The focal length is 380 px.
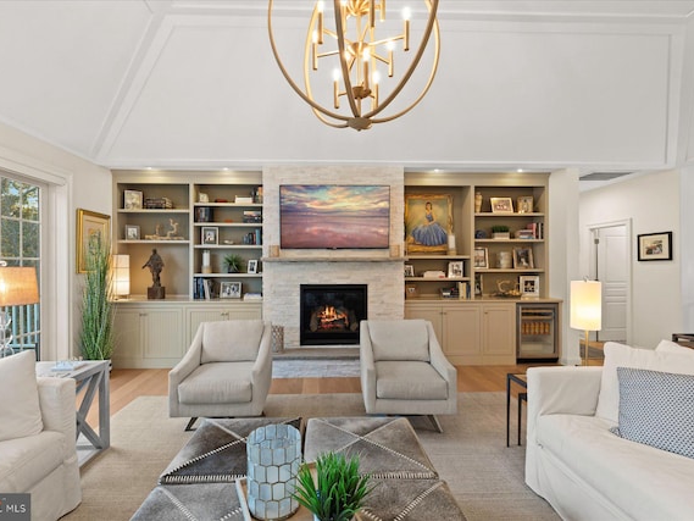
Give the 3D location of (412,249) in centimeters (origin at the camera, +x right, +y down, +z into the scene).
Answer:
(96, -16, 559)

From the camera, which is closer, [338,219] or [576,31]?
[576,31]

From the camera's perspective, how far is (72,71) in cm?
324

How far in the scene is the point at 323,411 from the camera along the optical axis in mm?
3441

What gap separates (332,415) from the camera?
336 centimetres

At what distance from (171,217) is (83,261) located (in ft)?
4.82

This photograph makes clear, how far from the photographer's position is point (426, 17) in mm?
3656

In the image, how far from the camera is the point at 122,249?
17.3 ft

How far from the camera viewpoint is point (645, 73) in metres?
4.21

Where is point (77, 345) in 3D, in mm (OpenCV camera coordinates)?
(-3078, 973, 4234)

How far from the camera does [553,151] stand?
487 cm

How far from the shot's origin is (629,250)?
582 cm

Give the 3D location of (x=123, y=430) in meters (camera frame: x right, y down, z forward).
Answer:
(-1.83, 1.39, 3.05)

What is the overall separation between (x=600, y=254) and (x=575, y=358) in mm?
2556

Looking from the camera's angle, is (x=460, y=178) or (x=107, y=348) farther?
(x=460, y=178)

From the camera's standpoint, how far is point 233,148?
470 cm

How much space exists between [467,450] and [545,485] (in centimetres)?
63

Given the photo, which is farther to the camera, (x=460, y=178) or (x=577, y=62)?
(x=460, y=178)

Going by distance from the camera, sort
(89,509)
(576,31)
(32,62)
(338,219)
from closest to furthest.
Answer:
(89,509)
(32,62)
(576,31)
(338,219)

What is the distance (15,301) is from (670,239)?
22.7 feet

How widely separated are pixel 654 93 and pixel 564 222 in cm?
167

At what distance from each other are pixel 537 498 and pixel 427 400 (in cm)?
92

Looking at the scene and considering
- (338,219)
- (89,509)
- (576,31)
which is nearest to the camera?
(89,509)
